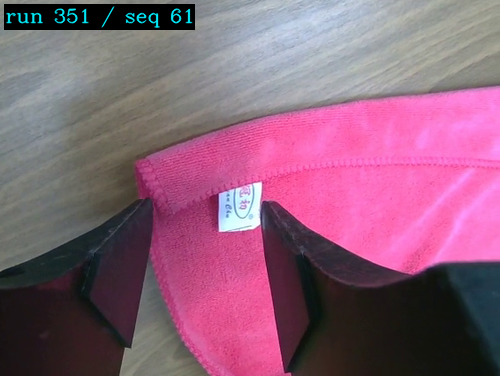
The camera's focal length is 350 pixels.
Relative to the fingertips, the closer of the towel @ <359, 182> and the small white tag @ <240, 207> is the small white tag.
